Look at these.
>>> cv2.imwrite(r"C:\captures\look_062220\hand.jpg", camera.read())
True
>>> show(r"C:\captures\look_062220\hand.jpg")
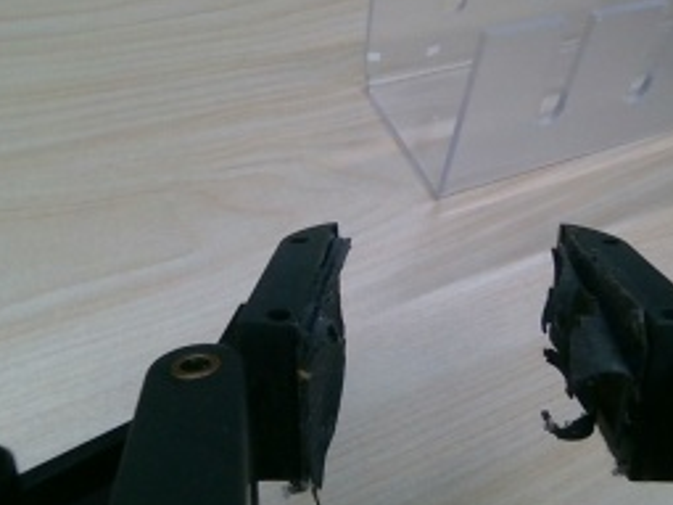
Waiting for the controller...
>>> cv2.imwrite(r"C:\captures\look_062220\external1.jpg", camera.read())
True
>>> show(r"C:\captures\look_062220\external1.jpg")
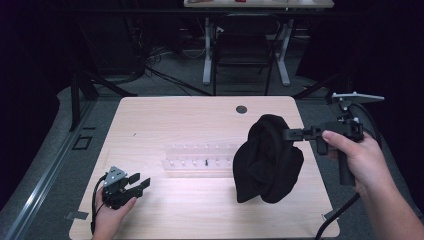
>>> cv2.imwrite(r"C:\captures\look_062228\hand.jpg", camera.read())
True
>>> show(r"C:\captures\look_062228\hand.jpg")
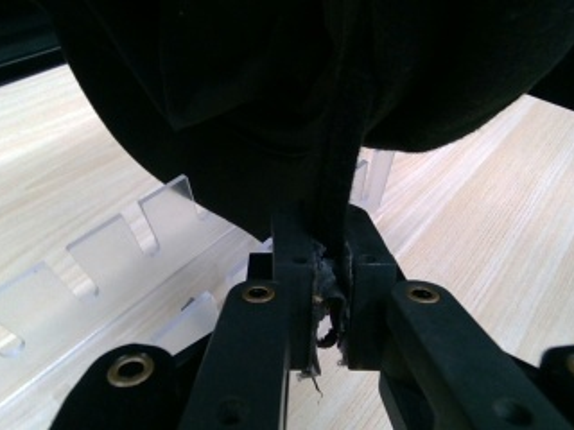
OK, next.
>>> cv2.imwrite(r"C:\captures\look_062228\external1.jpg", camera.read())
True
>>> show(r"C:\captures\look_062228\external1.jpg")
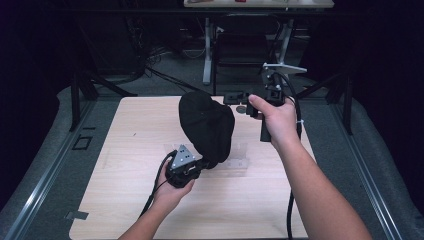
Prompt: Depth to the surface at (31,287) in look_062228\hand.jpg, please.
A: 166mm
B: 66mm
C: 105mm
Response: A

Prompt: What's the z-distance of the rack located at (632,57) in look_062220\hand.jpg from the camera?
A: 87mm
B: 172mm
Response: B

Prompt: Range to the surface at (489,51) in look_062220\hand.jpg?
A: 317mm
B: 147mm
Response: B

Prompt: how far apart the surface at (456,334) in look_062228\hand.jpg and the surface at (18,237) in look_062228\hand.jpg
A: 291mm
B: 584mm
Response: A

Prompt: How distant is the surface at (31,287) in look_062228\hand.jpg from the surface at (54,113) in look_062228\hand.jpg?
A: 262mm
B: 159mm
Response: A

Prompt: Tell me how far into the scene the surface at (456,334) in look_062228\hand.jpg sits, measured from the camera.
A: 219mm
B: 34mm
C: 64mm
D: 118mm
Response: C

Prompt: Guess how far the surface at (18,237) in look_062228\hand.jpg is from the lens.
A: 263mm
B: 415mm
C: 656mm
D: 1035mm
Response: A

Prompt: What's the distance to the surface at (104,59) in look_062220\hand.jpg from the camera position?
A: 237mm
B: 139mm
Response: A

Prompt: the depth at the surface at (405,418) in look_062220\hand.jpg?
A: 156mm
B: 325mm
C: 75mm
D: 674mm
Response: A

